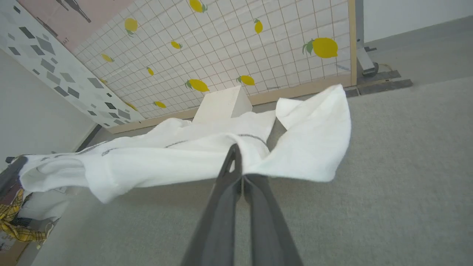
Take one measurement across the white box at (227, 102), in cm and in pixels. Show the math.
Actual size ≈ 25.7 cm
Edge pixels: (197, 110), (248, 98)
Size in the image = √((248 - 197)² + (110 - 98)²) = 52 px
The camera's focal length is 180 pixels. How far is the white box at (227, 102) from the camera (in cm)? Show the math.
Distance = focal length × actual size / size in the image = 180 × 25.7 / 52 = 89.0 cm
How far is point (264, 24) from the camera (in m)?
0.640
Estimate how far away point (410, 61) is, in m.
0.681
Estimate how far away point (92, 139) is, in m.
1.747
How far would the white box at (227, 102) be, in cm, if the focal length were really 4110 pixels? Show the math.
Distance = focal length × actual size / size in the image = 4110 × 25.7 / 52 = 2031.3 cm
